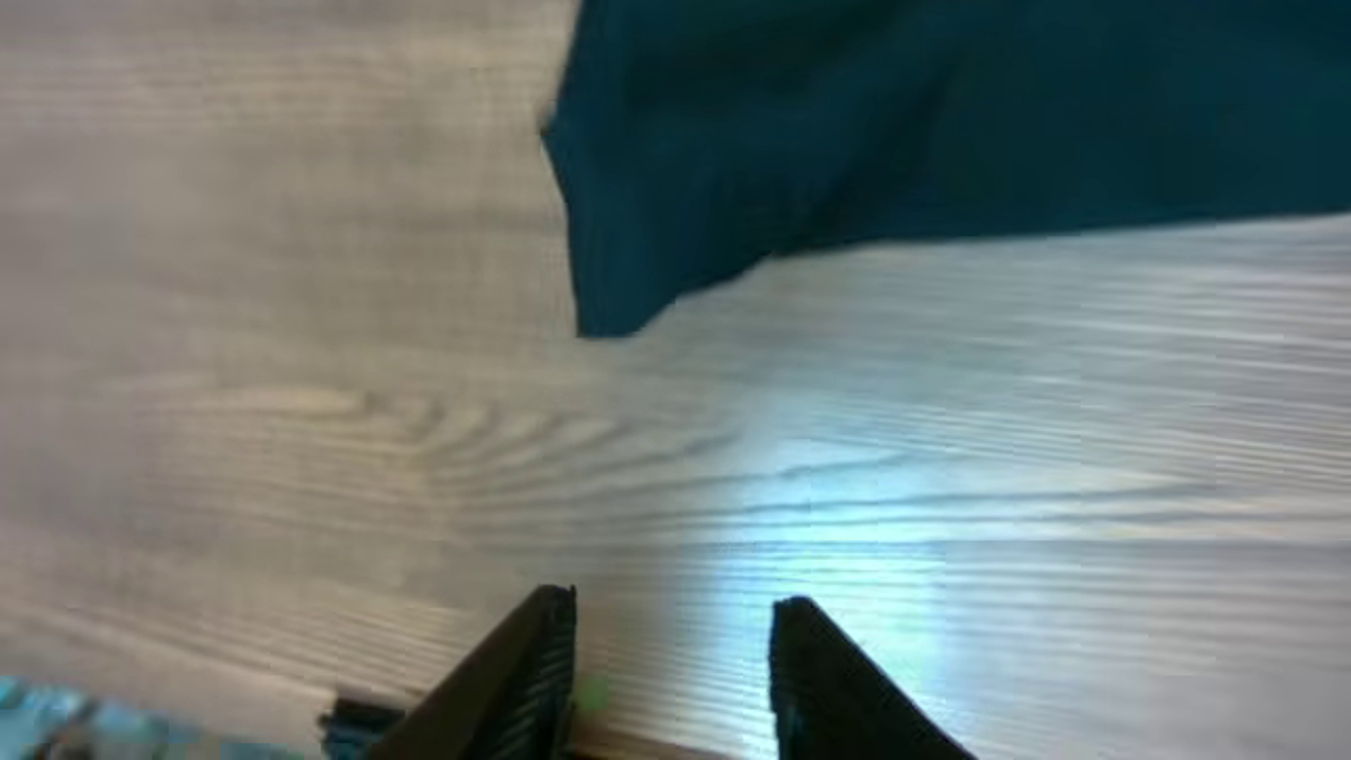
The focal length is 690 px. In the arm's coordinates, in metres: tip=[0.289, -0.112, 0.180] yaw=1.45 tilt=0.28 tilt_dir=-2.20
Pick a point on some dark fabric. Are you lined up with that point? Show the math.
Dark fabric: at (775, 125)
Where the gripper would land: (796, 318)
Gap right in the picture ≈ -0.010 m
Gap up in the picture ≈ 0.071 m
Picture right, in the arm's axes = (cos(yaw), sin(yaw)) = (cos(1.45), sin(1.45)) = (0.121, 0.993)
Picture up, in the arm's axes = (-sin(yaw), cos(yaw)) = (-0.993, 0.121)
Move = gap right × picture right + gap up × picture up = -0.010 × (0.121, 0.993) + 0.071 × (-0.993, 0.121) = (-0.072, -0.001) m
New position = tip + move = (0.289, -0.112) + (-0.072, -0.001) = (0.217, -0.113) m
Length of the move = √((-0.072)² + (-0.001)²) = 0.072 m
Lined up (within 0.02 m)? 0.072 ≥ 0.02, so no
